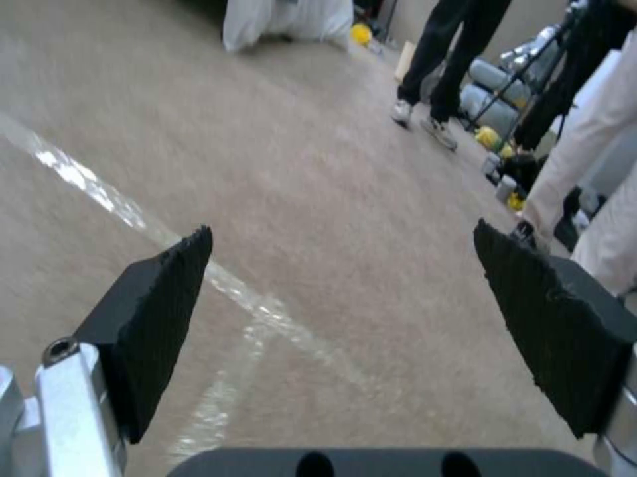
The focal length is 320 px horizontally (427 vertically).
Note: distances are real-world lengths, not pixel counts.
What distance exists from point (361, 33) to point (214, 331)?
11.206 feet

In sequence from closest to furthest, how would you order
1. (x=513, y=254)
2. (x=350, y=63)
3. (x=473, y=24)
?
(x=513, y=254), (x=473, y=24), (x=350, y=63)

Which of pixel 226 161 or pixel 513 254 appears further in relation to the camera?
pixel 226 161

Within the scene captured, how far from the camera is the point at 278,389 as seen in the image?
47.1 cm

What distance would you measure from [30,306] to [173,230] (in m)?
0.222

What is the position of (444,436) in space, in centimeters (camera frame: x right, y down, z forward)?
(21.3, 25.2, 54.6)

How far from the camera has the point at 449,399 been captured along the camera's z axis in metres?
0.606

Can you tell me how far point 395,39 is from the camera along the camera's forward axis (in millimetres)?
4653

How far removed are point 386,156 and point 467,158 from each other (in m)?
0.933

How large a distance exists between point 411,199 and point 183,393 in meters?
0.961

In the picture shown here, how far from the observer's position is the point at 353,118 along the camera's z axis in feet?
4.994

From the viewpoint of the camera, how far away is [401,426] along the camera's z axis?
520 mm

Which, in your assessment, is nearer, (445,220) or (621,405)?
(621,405)

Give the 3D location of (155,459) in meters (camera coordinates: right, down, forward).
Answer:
(-0.180, 0.183, 0.354)

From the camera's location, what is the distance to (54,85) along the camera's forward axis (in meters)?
0.713

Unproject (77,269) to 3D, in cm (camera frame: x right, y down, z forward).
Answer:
(-34.4, 3.4, 45.7)

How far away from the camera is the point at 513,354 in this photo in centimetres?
80.1

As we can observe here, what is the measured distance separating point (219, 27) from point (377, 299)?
4.494ft

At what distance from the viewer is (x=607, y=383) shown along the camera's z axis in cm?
7.5

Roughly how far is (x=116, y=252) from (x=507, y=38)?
4581 mm

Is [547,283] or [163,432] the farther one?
[163,432]

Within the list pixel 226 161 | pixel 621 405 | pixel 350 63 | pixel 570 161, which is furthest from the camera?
pixel 350 63

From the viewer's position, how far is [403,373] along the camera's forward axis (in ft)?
1.961
